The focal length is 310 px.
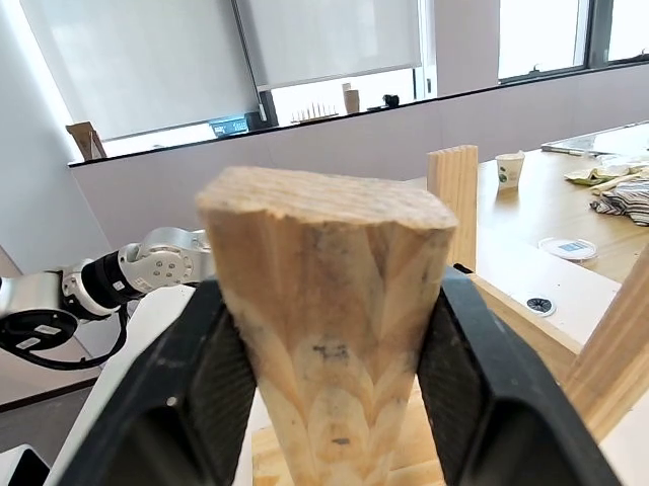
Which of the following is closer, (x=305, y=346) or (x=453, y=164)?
(x=305, y=346)

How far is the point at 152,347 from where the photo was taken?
59mm

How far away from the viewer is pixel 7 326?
0.30m

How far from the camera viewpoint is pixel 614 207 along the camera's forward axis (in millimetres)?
607

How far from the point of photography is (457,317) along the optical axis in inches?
2.43

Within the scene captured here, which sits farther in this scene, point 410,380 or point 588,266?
point 588,266

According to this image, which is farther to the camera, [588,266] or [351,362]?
[588,266]

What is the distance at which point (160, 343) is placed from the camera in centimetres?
5.9

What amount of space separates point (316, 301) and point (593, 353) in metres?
0.15

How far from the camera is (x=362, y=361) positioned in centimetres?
7.0

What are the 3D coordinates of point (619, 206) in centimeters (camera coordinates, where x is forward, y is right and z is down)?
(60.4, 56.9, -9.5)

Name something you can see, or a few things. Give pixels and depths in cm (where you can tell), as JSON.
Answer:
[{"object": "upright leg", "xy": [452, 204]}, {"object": "wooden leg", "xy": [327, 375], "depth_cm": 7.2}, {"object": "white tabletop", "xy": [597, 288]}, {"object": "round grommet", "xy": [537, 305]}]

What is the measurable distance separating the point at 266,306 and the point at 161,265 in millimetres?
326

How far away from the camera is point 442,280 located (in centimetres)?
7.0

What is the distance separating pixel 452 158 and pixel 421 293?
21.1cm

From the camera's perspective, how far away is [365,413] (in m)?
0.08

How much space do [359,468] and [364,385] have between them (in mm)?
41

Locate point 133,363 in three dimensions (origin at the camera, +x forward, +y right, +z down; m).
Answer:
(0.058, -0.037, 0.021)
